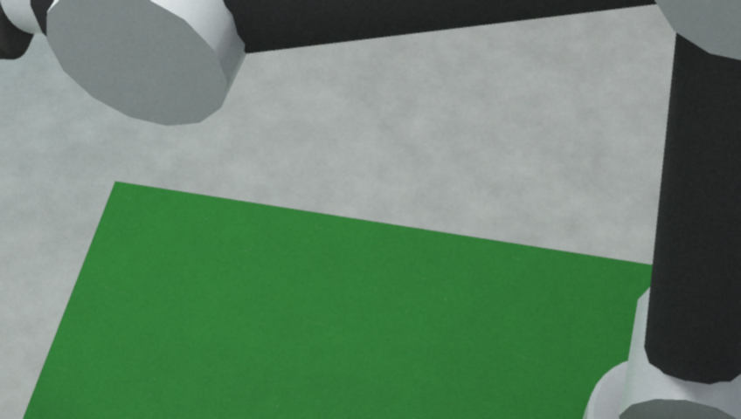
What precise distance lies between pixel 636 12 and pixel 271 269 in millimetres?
1369

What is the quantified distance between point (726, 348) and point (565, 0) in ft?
1.03

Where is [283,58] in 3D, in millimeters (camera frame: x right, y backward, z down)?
(-158, -2062, -275)

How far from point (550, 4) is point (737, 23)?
8.0cm

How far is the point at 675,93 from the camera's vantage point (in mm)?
575

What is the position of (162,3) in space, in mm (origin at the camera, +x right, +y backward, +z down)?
(-90, -495, -90)

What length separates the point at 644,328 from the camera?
2.622ft

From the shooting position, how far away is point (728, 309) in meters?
0.68

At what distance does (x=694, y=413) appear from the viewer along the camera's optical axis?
75.2 cm

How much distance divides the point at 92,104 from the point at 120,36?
1.52 metres

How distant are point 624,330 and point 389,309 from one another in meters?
0.20

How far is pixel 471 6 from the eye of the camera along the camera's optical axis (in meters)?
0.50

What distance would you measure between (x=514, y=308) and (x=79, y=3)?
55.4 centimetres

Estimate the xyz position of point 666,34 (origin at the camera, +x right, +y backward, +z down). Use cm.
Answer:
(55.1, -211.5, -32.6)

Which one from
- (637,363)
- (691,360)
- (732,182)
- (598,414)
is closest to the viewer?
(732,182)

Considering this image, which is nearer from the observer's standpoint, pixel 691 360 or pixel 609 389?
pixel 691 360

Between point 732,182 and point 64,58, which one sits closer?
point 64,58

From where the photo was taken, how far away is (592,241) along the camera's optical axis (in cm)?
183.9

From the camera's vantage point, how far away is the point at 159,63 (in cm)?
52.6

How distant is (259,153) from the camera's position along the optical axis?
6.340ft

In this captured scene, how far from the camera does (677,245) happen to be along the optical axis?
2.134 feet

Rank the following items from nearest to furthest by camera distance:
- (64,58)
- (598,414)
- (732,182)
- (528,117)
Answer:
1. (64,58)
2. (732,182)
3. (598,414)
4. (528,117)
